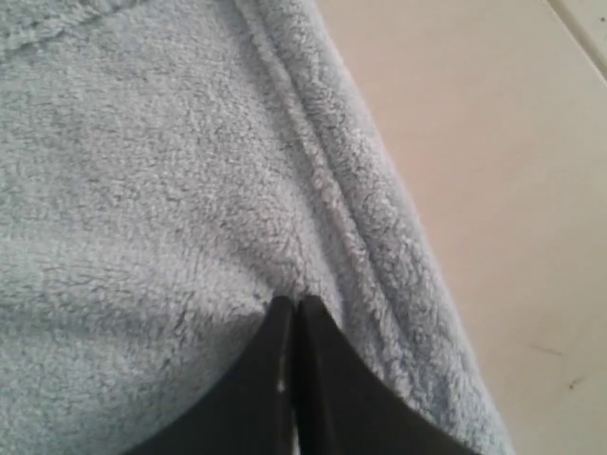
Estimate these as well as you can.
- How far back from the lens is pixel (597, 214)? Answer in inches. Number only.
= 5.5
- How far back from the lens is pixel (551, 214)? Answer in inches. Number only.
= 5.4
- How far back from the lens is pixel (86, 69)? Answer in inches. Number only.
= 5.1
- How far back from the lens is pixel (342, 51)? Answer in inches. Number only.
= 5.8
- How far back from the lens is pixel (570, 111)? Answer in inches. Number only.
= 5.8
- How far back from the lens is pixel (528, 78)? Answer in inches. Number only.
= 5.8
